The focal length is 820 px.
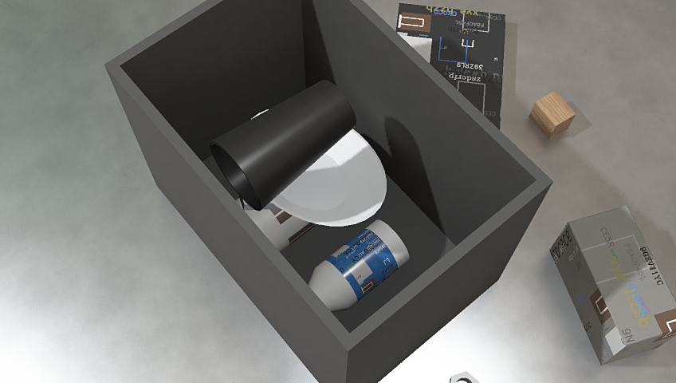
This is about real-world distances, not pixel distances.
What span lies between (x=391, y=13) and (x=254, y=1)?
0.27m

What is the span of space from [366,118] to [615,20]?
34.8cm

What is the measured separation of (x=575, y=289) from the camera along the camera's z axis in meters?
0.78

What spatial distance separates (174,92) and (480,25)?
0.37 m

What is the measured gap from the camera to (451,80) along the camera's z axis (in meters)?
0.88

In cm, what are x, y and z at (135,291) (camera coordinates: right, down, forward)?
(-19.8, 9.8, 79.9)

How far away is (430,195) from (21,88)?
0.46 meters

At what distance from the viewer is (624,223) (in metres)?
0.76

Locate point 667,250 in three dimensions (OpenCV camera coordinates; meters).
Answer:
(0.331, 0.059, 0.823)

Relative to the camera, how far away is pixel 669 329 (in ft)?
2.34

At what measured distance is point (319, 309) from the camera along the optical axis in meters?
0.56

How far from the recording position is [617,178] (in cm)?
85.7

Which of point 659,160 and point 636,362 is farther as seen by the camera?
point 659,160

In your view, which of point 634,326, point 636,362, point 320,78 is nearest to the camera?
point 634,326

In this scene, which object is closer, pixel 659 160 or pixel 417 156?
pixel 417 156

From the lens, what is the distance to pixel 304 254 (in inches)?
32.05

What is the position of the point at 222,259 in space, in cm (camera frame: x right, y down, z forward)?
(-11.0, 6.5, 78.2)

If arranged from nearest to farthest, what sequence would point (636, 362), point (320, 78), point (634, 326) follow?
point (634, 326) < point (636, 362) < point (320, 78)

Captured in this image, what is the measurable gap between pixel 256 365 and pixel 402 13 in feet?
1.37

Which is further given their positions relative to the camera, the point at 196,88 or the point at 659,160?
the point at 659,160

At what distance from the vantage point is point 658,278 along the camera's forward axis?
0.73 m

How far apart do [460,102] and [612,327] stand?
254 millimetres

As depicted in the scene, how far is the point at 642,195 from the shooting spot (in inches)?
33.41
